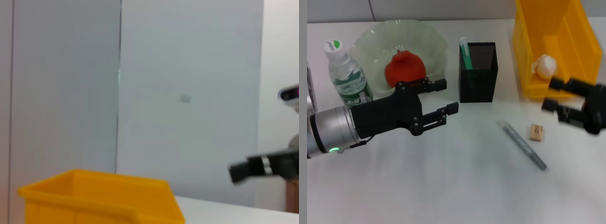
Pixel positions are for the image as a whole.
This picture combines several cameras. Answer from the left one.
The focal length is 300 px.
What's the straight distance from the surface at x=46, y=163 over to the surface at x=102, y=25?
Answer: About 38.6 centimetres, straight-line.
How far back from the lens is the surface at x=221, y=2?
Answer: Roughly 80.8 centimetres.
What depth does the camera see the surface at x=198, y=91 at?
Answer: Roughly 83.6 centimetres.
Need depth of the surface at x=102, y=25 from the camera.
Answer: Roughly 77.7 centimetres.
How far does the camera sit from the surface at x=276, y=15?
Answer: Around 225.5 centimetres.
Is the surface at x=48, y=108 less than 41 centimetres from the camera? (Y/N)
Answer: N.
